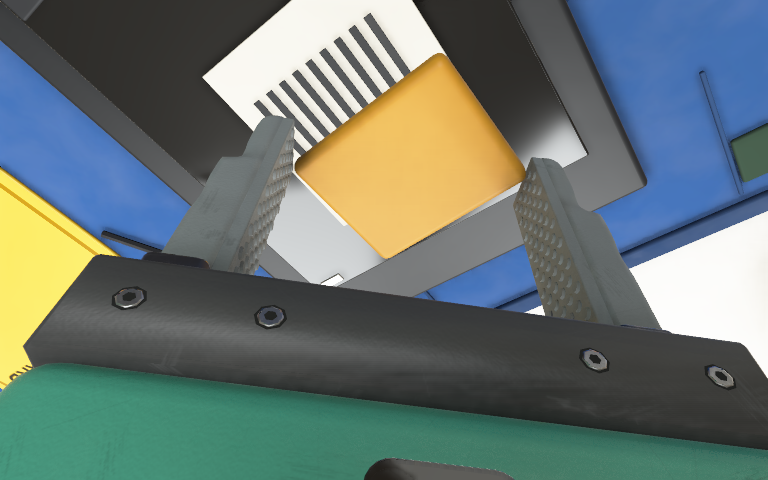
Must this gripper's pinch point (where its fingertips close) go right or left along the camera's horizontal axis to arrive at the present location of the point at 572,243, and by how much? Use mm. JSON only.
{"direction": "right", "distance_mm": 39}

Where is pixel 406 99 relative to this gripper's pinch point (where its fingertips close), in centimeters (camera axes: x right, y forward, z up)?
(-0.2, -2.2, 1.5)

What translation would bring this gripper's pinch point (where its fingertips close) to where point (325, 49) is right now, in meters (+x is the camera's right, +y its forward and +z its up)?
(-0.043, 0.123, 0.087)

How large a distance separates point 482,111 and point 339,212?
0.058 m

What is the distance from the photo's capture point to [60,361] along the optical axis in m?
0.064

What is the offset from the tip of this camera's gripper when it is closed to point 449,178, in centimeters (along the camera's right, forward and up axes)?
(1.3, -0.6, -0.6)

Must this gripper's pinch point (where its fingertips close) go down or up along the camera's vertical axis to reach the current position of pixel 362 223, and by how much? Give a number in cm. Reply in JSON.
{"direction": "down", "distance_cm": 2.0}

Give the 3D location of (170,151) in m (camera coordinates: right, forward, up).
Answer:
(-0.148, 0.336, 0.061)

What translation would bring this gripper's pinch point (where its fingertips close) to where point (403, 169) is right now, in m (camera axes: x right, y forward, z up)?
(-0.002, -0.008, -0.003)

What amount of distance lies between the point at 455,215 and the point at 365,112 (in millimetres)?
47

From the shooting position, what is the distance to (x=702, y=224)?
368 millimetres

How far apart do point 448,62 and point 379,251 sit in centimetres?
7.1

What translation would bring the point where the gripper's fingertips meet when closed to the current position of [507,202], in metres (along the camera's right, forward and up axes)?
(0.082, 0.194, 0.002)

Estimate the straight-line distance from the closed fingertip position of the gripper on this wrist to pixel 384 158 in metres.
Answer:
0.013

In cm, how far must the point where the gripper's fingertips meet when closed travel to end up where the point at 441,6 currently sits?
15.5

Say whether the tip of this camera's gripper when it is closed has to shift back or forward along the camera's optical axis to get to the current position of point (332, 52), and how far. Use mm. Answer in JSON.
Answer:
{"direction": "forward", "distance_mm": 125}

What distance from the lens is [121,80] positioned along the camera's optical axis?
1.003 feet

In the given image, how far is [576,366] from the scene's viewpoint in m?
0.074

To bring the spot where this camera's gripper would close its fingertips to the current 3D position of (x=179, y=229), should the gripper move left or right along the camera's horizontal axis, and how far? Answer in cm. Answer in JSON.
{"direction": "left", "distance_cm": 5.2}

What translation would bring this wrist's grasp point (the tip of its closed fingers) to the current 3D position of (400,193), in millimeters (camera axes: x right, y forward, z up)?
(-3, -2, -10)
